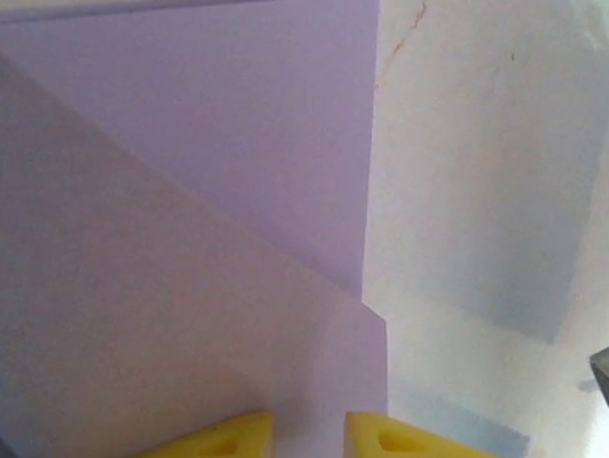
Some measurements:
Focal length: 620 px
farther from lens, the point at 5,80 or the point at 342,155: the point at 342,155
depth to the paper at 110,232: 0.070 meters
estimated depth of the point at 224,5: 0.076 meters
